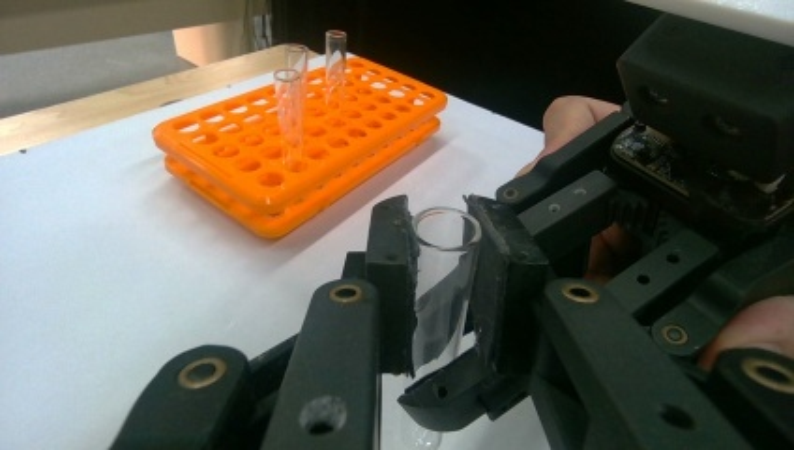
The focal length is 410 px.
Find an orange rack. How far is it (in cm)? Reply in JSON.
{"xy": [220, 143], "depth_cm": 29.0}
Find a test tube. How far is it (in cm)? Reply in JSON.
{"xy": [448, 231], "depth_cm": 10.0}
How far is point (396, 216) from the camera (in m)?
0.095
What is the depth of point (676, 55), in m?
0.097
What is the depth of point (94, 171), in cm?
31.9
